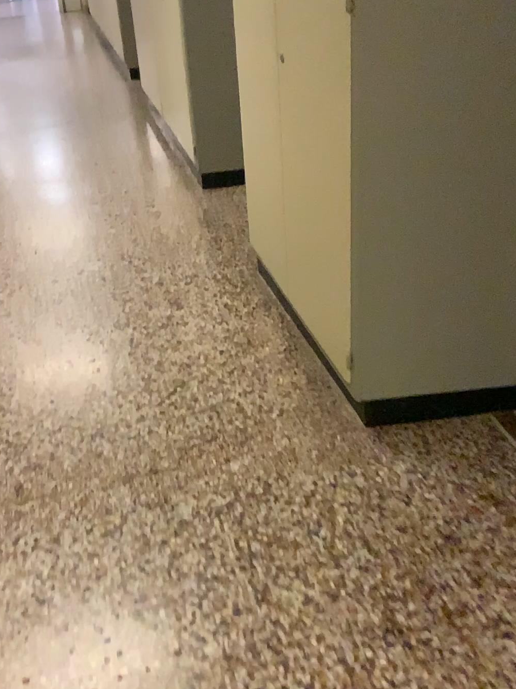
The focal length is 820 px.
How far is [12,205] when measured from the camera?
4651 mm

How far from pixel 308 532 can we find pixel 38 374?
127 centimetres

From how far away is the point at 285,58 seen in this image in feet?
7.85

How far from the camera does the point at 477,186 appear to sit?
2090 millimetres

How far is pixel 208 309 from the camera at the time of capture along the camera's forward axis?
10.6 ft

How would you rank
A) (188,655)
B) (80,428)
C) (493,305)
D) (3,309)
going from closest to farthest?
(188,655)
(493,305)
(80,428)
(3,309)

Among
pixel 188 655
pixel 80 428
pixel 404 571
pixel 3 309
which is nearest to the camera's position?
pixel 188 655

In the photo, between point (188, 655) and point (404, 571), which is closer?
point (188, 655)

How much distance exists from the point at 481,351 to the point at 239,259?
1583mm

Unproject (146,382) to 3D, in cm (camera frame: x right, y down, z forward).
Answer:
(-38, 13, 275)

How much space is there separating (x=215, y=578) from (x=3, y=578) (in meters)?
0.52

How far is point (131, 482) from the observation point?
2272 millimetres

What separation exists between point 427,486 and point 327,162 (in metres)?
0.91

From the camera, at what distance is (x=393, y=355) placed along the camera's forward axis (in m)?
2.28

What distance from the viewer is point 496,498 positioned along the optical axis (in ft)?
6.91

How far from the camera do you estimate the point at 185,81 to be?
438 centimetres

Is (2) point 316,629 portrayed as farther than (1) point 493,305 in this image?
No

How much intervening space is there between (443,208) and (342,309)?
385 millimetres

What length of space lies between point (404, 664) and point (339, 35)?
146 cm

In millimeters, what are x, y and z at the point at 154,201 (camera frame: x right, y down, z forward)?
(-566, -779, 4465)

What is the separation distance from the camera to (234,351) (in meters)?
2.89

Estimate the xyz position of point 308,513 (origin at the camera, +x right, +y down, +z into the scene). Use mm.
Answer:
(129, 435, 2101)
